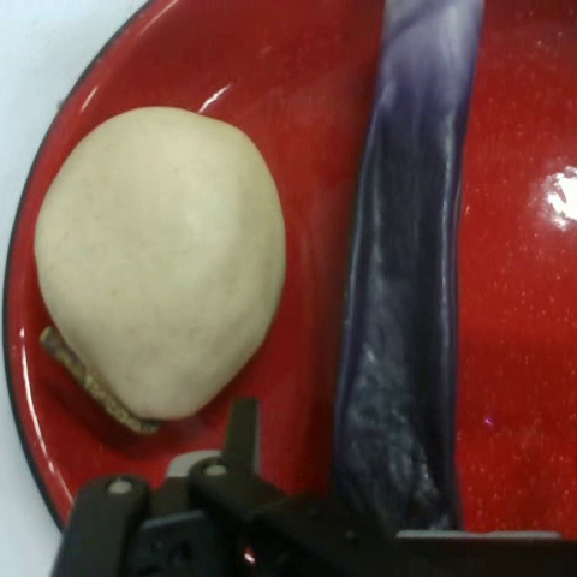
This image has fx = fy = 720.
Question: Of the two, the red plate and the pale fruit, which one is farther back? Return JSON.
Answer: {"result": "red plate"}

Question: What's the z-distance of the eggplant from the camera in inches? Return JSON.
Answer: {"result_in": 8.7}

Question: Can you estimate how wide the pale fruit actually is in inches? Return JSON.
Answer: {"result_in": 3.2}

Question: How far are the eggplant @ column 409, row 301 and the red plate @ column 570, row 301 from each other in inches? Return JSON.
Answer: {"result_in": 2.0}

